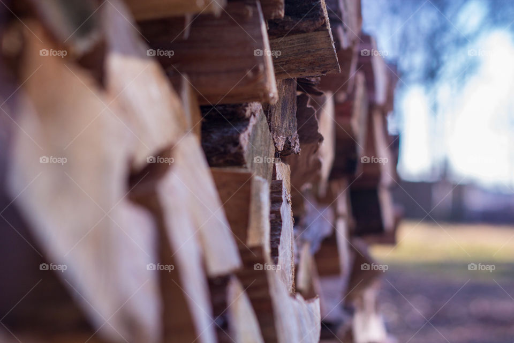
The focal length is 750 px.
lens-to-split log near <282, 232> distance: 85 centimeters.
